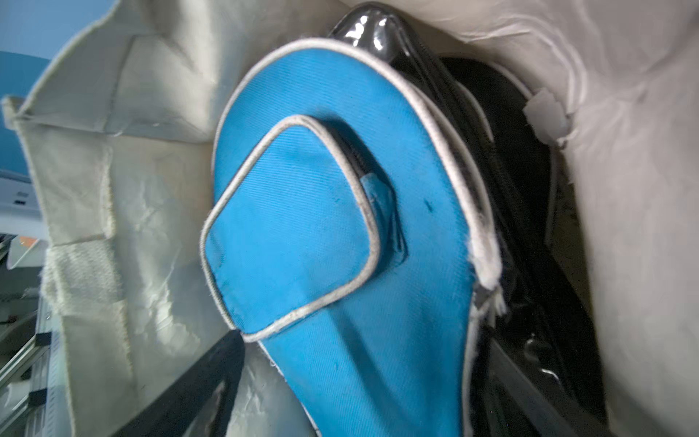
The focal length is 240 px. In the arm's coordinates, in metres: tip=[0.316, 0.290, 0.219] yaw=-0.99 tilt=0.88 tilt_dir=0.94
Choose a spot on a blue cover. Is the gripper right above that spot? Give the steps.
Blue cover: at (370, 360)
Going straight down, the gripper lands at: (363, 343)
Error right in the picture: about 0.002 m
Error up in the picture: about -0.006 m
Picture right, in the arm's axes = (cos(yaw), sin(yaw)) = (cos(-0.99), sin(-0.99)) = (0.549, -0.836)
Picture up, in the arm's axes = (-sin(yaw), cos(yaw)) = (0.836, 0.549)
Move = error right * picture right + error up * picture up = 0.002 * (0.549, -0.836) + (-0.006) * (0.836, 0.549) = (-0.004, -0.005) m
New position = tip + move = (0.316, 0.290) + (-0.004, -0.005) = (0.312, 0.285) m
Distance to move = sqrt((-0.004)^2 + (-0.005)^2) = 0.006 m
Lined up (within 0.02 m)? 0.006 < 0.02, so yes
